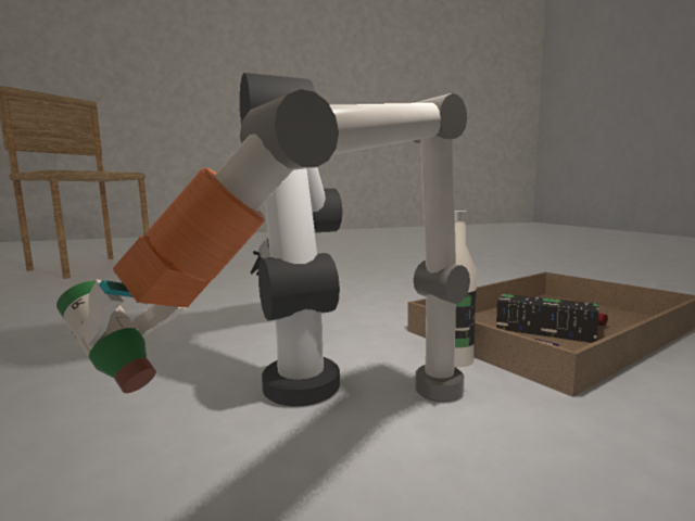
Could you figure out which of the bottle @ (113, 344) and the surface at (414, 331) is farther away?
Answer:
The surface at (414, 331).
I want to know how far the surface at (548, 494) is from the camera.
Answer:
~45.0 cm.
For the surface at (593, 245) and the box @ (548, 317), whose distance to the camera is larger?
Answer:
The surface at (593, 245).
What's the z-distance of the surface at (266, 300) from the camera?
Answer:
~65.0 cm.
